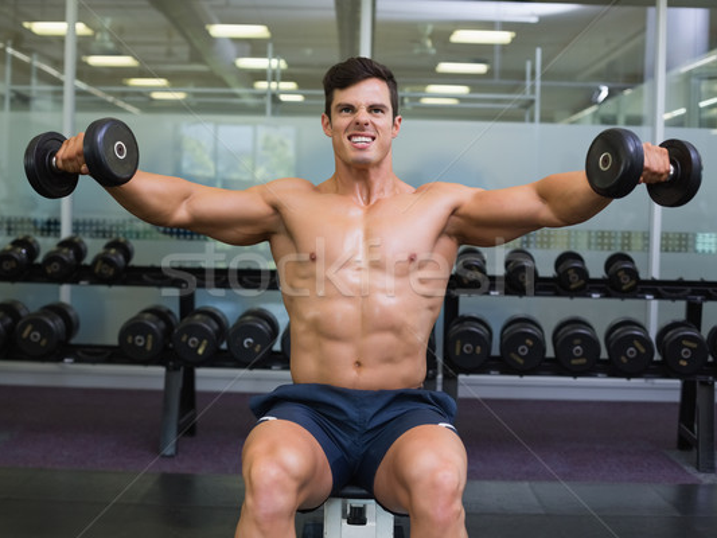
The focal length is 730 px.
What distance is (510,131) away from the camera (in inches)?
176

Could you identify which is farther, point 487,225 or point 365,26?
point 365,26

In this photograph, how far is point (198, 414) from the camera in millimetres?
3985

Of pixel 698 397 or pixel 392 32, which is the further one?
pixel 392 32

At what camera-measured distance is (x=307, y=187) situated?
199cm

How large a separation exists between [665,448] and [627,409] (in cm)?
79

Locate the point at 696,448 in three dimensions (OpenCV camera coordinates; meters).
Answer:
(1.52, 0.81, 3.29)

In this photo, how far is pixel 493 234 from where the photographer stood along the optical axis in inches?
76.3

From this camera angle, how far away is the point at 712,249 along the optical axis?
4.42m

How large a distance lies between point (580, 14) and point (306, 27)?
1688 millimetres

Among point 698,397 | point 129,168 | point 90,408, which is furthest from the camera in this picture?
point 90,408

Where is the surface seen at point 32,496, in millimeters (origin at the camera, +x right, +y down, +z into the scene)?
(-1183, 828, 2624)

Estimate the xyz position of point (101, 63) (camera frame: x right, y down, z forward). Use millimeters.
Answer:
(-1602, -1279, 4510)

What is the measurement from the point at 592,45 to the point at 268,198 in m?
3.28

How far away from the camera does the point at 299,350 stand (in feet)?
6.14

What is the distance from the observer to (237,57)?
453 centimetres

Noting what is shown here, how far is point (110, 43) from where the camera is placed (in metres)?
4.54

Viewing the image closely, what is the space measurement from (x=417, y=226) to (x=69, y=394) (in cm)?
325

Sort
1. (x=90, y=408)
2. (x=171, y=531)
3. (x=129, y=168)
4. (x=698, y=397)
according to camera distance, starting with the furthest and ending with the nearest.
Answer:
(x=90, y=408), (x=698, y=397), (x=171, y=531), (x=129, y=168)

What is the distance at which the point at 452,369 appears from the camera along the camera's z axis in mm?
3286

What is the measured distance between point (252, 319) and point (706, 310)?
2.82m

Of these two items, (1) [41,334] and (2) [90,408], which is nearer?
(1) [41,334]

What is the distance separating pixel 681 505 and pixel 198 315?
2.17 m
